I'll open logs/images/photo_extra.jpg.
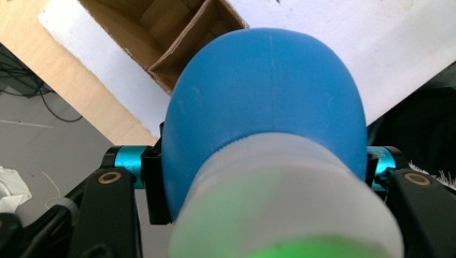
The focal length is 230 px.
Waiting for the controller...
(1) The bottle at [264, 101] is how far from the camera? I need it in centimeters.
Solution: 8.1
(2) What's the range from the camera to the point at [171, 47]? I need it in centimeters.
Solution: 21.5
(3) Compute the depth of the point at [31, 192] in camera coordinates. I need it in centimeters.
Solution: 128.6
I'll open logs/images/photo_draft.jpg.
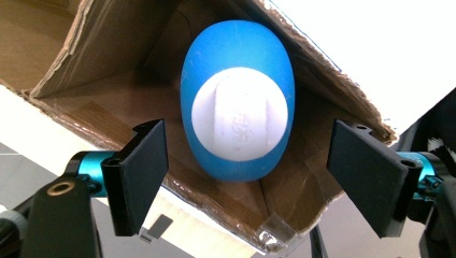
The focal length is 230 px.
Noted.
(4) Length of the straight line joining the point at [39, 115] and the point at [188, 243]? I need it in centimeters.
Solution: 26.6
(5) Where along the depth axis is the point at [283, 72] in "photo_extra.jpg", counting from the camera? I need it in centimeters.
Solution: 8.4
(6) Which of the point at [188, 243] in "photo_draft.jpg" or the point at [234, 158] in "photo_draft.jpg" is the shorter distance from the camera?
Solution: point at [234, 158] in "photo_draft.jpg"
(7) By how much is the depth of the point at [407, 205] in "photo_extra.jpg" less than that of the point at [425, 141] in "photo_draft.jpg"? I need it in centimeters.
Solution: 31.1
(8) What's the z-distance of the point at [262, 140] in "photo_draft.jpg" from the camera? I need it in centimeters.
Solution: 7.5
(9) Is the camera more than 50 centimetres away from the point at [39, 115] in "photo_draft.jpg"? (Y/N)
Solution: N
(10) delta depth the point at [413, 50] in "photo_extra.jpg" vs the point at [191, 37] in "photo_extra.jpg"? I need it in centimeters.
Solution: 11.2
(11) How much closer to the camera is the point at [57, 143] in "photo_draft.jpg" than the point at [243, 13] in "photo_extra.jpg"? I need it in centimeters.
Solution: 6.4
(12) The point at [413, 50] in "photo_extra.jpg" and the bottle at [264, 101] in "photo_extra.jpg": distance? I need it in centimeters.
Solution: 41.2
